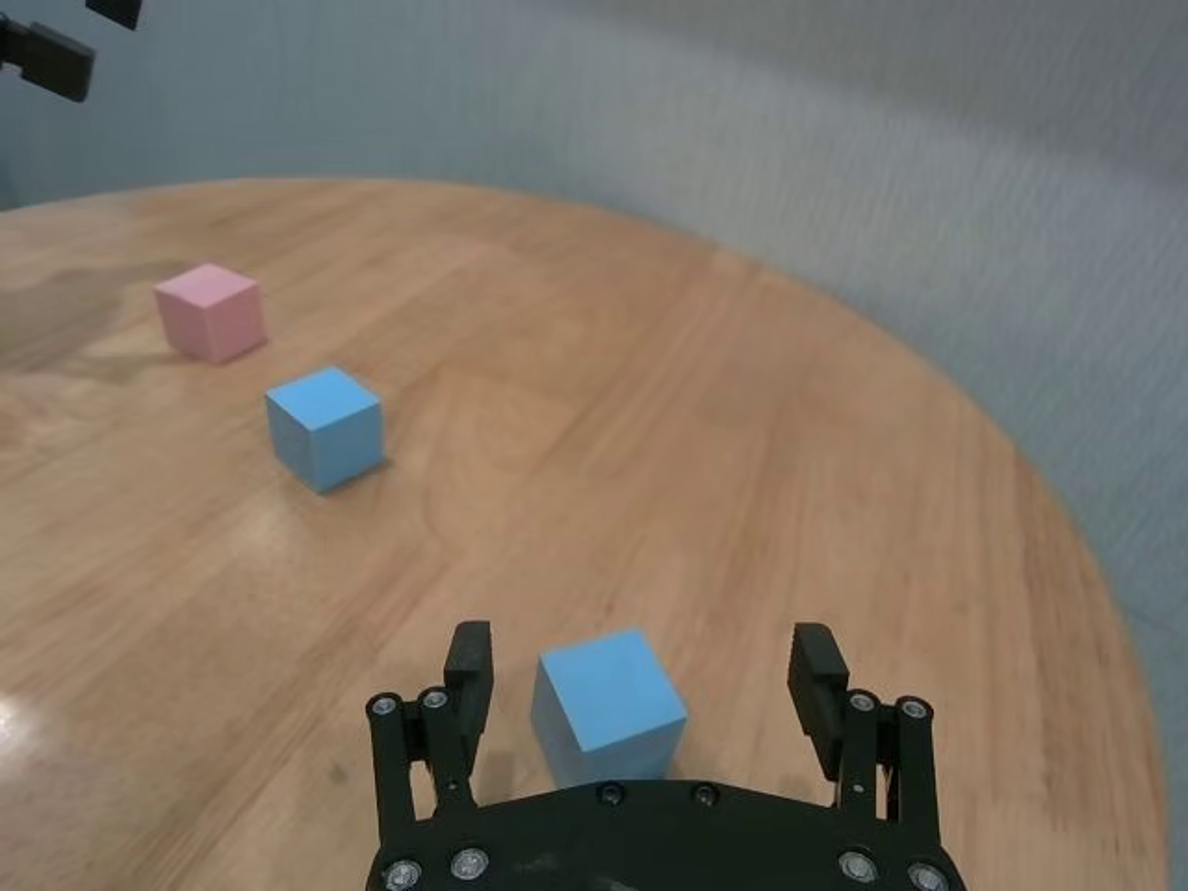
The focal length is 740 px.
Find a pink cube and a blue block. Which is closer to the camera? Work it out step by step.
Pink cube: pixel (212, 316), depth ≈ 31.3 cm
Blue block: pixel (323, 418), depth ≈ 25.9 cm
Depths: 25.9 < 31.3
Closer to the camera: blue block
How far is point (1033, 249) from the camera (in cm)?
40.3
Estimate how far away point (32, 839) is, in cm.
17.0
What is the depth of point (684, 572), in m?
0.27
